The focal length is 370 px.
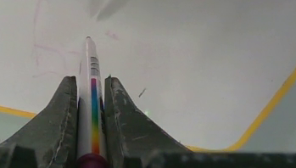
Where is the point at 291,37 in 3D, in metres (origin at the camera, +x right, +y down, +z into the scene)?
(0.097, -0.032, 0.263)

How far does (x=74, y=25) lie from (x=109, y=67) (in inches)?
1.75

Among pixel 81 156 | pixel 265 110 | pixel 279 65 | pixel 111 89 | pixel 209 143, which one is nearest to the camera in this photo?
pixel 81 156

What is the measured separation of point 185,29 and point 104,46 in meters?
0.057

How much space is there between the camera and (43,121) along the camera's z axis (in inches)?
3.77

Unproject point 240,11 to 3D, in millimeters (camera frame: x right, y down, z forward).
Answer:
(59, -48, 245)

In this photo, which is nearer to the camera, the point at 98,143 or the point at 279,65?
the point at 98,143

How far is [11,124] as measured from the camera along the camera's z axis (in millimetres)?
318

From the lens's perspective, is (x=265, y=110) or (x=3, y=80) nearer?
(x=3, y=80)

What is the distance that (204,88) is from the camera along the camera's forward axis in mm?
293

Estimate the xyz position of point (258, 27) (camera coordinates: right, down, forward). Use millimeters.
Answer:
(73, -38, 255)

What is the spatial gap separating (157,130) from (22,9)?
0.172m

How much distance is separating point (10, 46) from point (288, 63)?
20.0cm

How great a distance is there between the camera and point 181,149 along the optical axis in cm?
8.0

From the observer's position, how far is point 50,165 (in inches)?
2.65

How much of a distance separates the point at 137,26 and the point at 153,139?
0.554 ft

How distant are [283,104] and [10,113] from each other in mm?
270

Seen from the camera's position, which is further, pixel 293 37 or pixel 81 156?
pixel 293 37

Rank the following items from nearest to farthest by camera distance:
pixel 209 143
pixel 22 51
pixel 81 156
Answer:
pixel 81 156, pixel 22 51, pixel 209 143

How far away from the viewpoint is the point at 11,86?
0.915 feet

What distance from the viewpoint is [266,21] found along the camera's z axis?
0.826 feet

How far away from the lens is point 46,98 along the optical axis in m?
0.290

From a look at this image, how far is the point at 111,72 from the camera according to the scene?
27.5 centimetres
